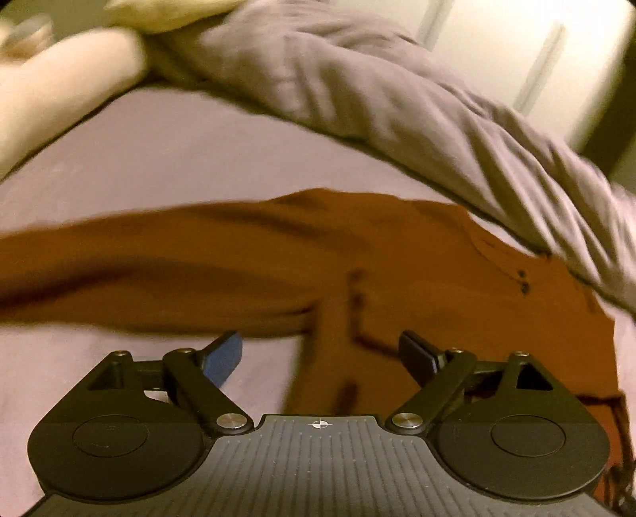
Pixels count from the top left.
What's the camera's distance to the point at 348,113? Reply in plain English.
Looking through the camera, the point at 348,113 is about 38.9 cm away.

Work out how far the lilac bed sheet seen at 179,167 is from the camera's viewpoint. Reply in plain English.
From the lens, the lilac bed sheet seen at 179,167 is about 27.7 cm away.

Would the point at 371,135 be more than 20 cm from the camera in this shot?
Yes

Would the point at 512,51 be farther from the viewpoint than the point at 375,174?
Yes

distance the lilac bed sheet seen at 179,167 and the point at 512,51
Reply in plain English.
Going straight from the lilac bed sheet seen at 179,167 to the point at 512,51 covers 215.2 cm.

